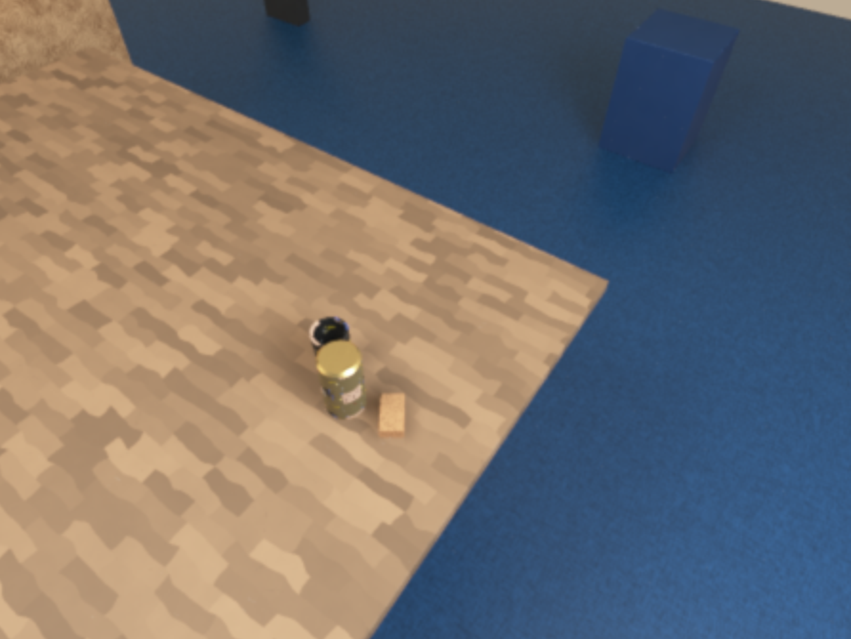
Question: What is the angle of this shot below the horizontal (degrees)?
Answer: 50°.

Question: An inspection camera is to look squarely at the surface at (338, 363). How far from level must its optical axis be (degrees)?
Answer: 88°.

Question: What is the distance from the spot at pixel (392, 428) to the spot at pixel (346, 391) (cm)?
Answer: 9.0cm.

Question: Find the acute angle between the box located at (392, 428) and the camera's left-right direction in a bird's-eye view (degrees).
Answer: 90°.

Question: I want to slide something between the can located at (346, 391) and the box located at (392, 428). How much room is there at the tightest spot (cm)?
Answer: 2.3cm.

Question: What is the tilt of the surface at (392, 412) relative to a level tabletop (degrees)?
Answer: 0°.

